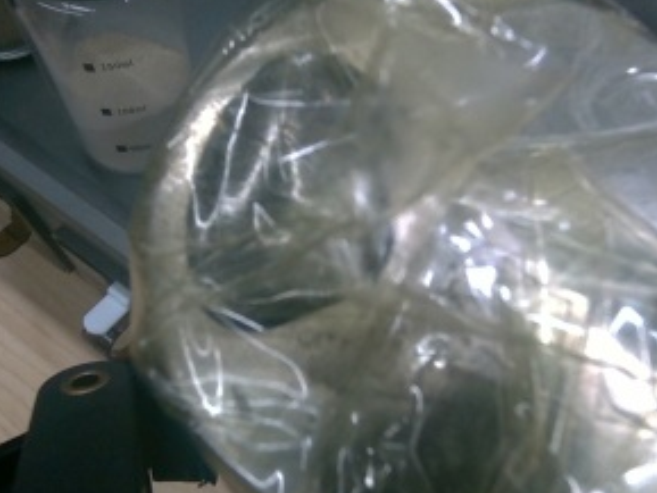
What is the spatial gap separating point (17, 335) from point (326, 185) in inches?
9.54

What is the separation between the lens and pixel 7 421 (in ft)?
0.895

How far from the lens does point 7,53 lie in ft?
0.782

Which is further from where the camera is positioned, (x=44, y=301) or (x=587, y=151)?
(x=44, y=301)

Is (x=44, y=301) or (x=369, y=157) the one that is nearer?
(x=369, y=157)

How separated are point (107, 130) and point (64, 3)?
0.051m

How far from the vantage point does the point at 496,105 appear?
0.162m

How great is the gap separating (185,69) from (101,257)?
82mm

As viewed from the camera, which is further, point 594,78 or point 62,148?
point 62,148

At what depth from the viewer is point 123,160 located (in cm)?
21.0

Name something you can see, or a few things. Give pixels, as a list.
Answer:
- round jar [469, 257]

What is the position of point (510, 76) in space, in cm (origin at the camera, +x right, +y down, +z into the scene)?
(6.3, -5.9, 16.7)

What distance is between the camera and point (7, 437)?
0.883ft

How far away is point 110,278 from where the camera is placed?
0.205 meters

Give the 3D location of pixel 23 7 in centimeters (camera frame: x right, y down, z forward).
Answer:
(-9.5, -7.5, 16.0)

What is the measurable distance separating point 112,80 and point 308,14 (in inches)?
2.88

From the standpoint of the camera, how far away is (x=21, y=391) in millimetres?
280

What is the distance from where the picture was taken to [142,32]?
0.167 metres
